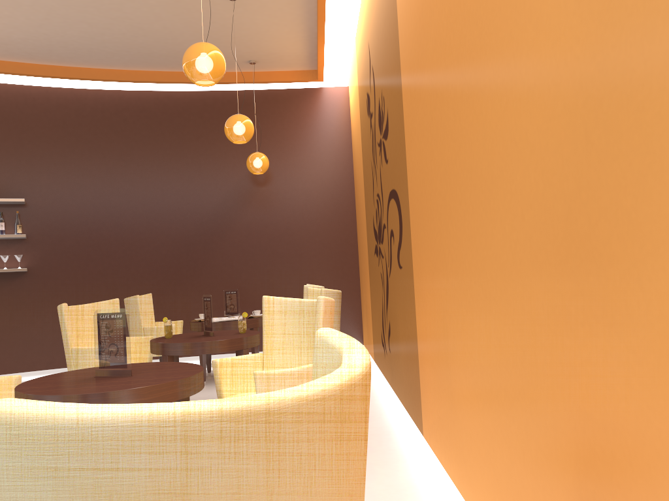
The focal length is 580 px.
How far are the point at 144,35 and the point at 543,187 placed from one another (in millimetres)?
6326

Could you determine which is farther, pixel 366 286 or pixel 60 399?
pixel 366 286

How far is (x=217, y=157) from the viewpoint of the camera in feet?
26.7

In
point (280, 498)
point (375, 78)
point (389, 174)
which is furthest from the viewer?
point (375, 78)

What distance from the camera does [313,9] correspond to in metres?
6.28

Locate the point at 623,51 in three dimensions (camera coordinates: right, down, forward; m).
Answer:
(0.54, -0.37, 1.08)

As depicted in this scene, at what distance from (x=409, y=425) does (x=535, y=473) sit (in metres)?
2.63

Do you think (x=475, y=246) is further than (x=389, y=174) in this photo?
No

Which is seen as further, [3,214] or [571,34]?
[3,214]

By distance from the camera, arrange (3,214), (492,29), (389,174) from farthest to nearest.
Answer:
(3,214) → (389,174) → (492,29)

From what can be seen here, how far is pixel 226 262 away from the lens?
8.08m

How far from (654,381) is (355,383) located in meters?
0.58

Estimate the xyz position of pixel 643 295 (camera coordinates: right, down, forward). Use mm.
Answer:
(562, 83, 1053)

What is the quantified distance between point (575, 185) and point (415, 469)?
2403 millimetres

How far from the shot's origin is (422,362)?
11.3ft

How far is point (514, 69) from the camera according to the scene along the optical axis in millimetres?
1646

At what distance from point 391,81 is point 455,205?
1.94 metres

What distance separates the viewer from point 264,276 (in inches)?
320

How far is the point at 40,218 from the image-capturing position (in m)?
7.50

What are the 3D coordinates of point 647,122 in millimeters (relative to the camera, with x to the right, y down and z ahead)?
(547, -223, 1012)

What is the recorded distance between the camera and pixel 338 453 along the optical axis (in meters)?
0.79

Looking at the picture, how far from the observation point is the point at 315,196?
27.0 feet

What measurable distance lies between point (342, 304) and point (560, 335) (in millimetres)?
6776
